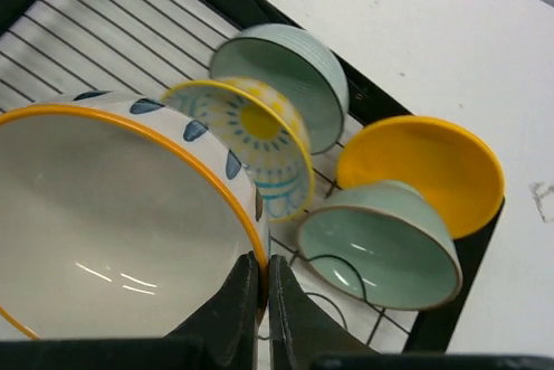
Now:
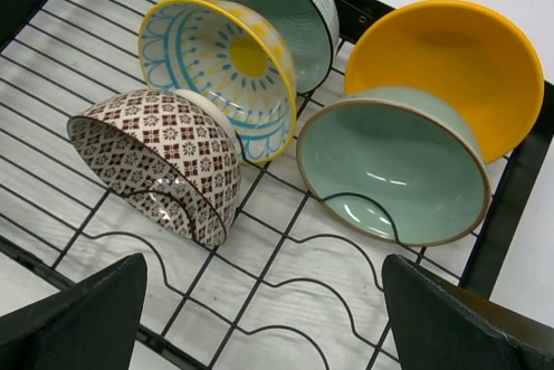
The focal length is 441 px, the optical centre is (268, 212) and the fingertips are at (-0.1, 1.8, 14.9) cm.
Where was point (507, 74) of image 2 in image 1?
[474, 174]
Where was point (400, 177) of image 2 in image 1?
[378, 249]
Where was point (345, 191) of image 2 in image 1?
[329, 253]
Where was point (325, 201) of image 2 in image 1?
[310, 261]
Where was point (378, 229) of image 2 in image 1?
[350, 288]
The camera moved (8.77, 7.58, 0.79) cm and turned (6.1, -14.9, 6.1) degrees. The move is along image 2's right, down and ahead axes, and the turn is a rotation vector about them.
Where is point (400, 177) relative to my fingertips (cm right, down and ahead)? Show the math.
In image 1: (378, 249)
Lens distortion: small
Without the rotation = (378, 249) rotated by (-6.1, 14.9, -6.1) degrees = (521, 284)
Disparity in x = 521 - 400 = 121 px
Pixels from centre = 521 - 268 = 253 px
Depth = (focal length · move right - pixels from centre · move ahead) / disparity = (441 · 8.77 - 253 · 0.79) / 121 = (3867.57 - 199.87) / 121 = 3667.7 / 121 = 30.3 cm
Right of the camera = (x - centre x) · depth / focal length = (400 - 268) · 30.3 / 441 = 9.1 cm
Down from the camera = (y - centre y) · depth / focal length = (177 - 212) · 30.3 / 441 = -2.4 cm
Offset = (right, down, depth) - fingertips = (9.1, -2.4, 30.3) - (-0.1, 1.8, 14.9) = (9.2, -4.2, 15.4) cm
If I closed now, would that point be between the fingertips? no
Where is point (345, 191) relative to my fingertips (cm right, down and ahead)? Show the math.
In image 1: (329, 253)
Lens distortion: small
Without the rotation = (329, 253) rotated by (-6.1, 14.9, -6.1) degrees = (462, 292)
Disparity in x = 462 - 345 = 117 px
Pixels from centre = 462 - 268 = 194 px
Depth = (focal length · move right - pixels from centre · move ahead) / disparity = (441 · 8.77 - 194 · 0.79) / 117 = (3867.57 - 153.26) / 117 = 3714.31 / 117 = 31.7 cm
Right of the camera = (x - centre x) · depth / focal length = (345 - 268) · 31.7 / 441 = 5.5 cm
Down from the camera = (y - centre y) · depth / focal length = (191 - 212) · 31.7 / 441 = -1.5 cm
Offset = (right, down, depth) - fingertips = (5.5, -1.5, 31.7) - (-0.1, 1.8, 14.9) = (5.6, -3.3, 16.8) cm
If I closed now, would that point be between the fingertips? no
